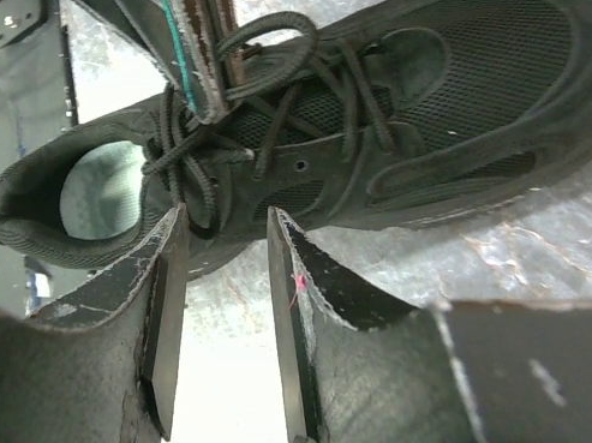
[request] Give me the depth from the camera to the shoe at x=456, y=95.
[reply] About 15.8 cm.
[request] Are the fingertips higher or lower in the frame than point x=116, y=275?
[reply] Higher.
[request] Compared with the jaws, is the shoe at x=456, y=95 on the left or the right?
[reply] Right.
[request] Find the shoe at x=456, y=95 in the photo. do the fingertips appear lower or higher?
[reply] Lower.
